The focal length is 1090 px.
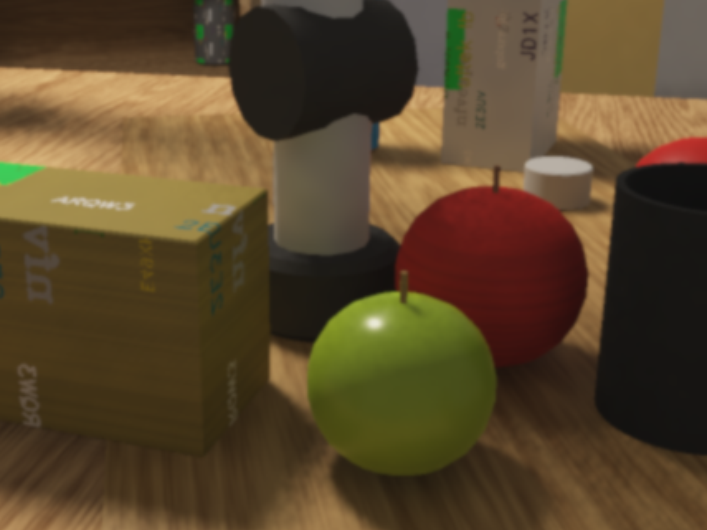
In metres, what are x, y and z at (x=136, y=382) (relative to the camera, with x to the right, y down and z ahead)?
(-0.072, 0.039, 0.362)

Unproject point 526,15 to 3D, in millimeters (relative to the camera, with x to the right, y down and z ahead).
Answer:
(106, -153, 669)

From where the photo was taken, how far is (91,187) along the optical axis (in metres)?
0.391

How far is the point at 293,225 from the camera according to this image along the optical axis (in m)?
0.450

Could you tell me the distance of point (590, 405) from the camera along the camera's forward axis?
406 millimetres

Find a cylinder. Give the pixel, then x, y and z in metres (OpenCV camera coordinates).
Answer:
(559, 182), at (0.116, -0.047, 0.621)

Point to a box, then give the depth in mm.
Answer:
[81, 301], 357 mm

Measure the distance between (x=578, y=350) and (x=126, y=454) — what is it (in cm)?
19.1

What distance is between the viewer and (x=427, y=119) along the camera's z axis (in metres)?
0.843

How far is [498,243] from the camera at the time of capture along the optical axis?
39.8 cm

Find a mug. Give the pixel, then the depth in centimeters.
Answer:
(704, 304), 35.6 centimeters

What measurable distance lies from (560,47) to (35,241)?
484mm

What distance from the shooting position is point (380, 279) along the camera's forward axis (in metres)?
0.450

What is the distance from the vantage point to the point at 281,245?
0.458 m

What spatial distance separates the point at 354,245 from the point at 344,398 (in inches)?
5.18

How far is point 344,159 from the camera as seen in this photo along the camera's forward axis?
0.439 meters
